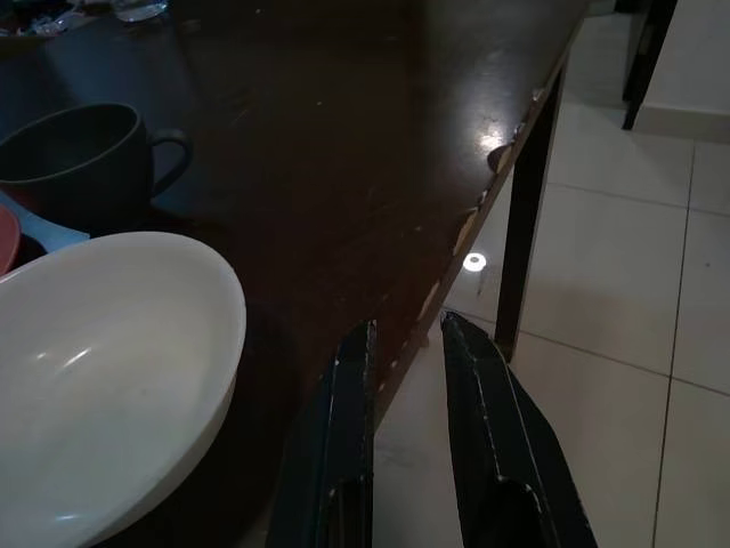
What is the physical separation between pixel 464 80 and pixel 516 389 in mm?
388

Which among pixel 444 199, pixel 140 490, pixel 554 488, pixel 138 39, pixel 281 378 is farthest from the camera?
pixel 138 39

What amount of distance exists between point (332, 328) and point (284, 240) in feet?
0.269

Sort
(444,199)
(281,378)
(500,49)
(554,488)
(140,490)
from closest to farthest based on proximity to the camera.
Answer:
(554,488)
(140,490)
(281,378)
(444,199)
(500,49)

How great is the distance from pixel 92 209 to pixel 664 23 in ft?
4.877

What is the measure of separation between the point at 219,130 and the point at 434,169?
20.5cm

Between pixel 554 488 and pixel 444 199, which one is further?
pixel 444 199

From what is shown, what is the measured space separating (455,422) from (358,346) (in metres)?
0.024

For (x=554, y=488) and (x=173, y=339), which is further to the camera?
(x=173, y=339)

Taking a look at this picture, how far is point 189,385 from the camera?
0.216 m

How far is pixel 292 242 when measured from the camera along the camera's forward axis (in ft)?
0.964

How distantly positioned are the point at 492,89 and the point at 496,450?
384 millimetres

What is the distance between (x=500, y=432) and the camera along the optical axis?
0.071 meters

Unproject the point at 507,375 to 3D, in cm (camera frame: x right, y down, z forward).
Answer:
(2.5, 1.9, 8.3)

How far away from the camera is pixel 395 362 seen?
0.223 meters

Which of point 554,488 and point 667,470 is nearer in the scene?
point 554,488

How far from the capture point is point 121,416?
21.6 centimetres

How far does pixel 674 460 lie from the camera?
0.811 m

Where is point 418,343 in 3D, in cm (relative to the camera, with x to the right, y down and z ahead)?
(2.6, 3.8, 24.6)

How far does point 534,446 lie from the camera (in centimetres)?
7.0

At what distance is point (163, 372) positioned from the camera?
227 millimetres

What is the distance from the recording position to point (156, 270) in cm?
24.9

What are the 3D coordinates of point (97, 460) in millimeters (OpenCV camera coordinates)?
(-120, 84, 201)
